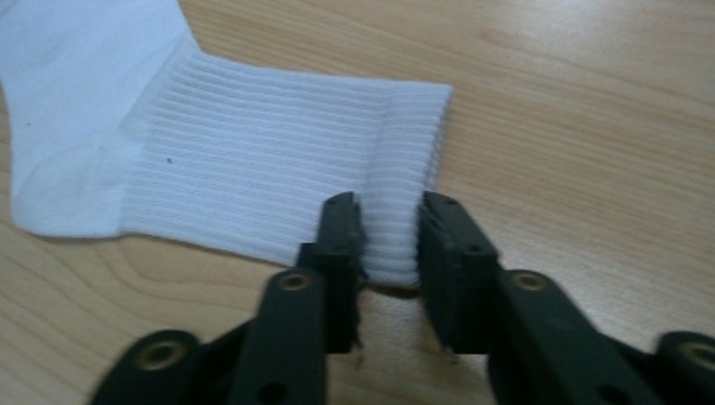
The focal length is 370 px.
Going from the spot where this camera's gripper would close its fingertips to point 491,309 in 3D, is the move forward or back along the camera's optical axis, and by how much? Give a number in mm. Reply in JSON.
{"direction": "back", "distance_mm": 41}

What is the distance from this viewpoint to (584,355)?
5.1 cm

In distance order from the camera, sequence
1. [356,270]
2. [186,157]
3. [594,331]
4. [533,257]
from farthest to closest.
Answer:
1. [186,157]
2. [533,257]
3. [356,270]
4. [594,331]

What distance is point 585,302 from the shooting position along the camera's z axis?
0.103 metres

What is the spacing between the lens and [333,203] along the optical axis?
0.093m

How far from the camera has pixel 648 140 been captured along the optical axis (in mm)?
120

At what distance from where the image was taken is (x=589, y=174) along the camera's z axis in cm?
11.8

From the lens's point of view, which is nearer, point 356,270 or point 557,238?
point 356,270

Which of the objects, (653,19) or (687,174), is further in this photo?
(653,19)

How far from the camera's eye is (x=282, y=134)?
5.32 inches

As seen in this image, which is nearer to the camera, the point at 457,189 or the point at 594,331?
the point at 594,331

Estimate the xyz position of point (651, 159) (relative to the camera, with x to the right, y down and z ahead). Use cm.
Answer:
(9.6, -1.4, 11.8)

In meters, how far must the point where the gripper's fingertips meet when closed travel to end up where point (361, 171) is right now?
0.020

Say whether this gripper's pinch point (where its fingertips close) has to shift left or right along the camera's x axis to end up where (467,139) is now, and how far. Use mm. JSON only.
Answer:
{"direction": "right", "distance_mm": 30}

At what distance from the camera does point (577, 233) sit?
11.1 centimetres

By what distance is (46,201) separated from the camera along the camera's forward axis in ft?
0.440

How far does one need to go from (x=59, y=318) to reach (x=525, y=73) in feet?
0.590

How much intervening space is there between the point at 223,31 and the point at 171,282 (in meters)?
0.109

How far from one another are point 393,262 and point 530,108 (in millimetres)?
81

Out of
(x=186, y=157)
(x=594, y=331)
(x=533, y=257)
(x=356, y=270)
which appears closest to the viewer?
(x=594, y=331)

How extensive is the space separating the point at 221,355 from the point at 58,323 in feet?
0.300

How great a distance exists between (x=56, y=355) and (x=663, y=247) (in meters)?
0.186

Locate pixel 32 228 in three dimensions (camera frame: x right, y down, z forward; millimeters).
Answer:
(-116, 10, 130)

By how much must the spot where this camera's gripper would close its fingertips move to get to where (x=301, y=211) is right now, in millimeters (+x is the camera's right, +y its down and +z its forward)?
(-27, -3, 10)

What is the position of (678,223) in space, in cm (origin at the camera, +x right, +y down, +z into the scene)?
(9.7, 0.6, 10.9)

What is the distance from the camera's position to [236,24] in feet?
0.525

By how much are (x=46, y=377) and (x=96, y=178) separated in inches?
2.64
